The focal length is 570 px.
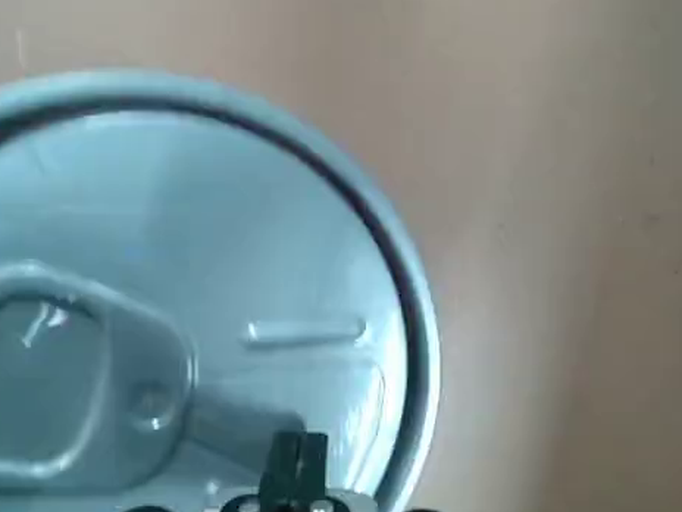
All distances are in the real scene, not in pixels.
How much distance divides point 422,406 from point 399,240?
0.196 ft

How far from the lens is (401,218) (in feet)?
1.277

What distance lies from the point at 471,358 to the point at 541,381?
0.068 m

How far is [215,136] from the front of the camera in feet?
0.544

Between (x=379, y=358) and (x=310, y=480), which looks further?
(x=379, y=358)

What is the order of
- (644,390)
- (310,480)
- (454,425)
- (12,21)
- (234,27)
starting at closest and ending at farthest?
(310,480)
(12,21)
(234,27)
(454,425)
(644,390)

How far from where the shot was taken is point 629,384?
1.536 feet

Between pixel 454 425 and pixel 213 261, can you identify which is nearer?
pixel 213 261

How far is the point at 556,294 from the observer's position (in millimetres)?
436

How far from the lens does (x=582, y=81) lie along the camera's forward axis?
43.2 cm

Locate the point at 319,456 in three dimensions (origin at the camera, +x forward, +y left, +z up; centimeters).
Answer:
(13.4, 0.5, -4.8)

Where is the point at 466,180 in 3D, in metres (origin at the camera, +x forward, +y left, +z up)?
(0.403, -0.088, 0.053)

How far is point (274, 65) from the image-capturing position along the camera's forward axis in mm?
353

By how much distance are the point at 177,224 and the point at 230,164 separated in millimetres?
23

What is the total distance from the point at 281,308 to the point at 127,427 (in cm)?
6.1

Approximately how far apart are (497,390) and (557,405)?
60mm

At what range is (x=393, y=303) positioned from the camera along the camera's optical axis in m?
0.172

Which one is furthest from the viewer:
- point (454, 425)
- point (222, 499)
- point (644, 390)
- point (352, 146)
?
point (644, 390)

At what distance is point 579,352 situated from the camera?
44.7cm

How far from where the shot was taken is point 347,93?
370mm

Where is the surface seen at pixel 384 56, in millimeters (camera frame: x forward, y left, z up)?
(378, -28, 130)

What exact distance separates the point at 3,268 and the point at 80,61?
19.8 centimetres

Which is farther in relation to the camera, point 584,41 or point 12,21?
point 584,41
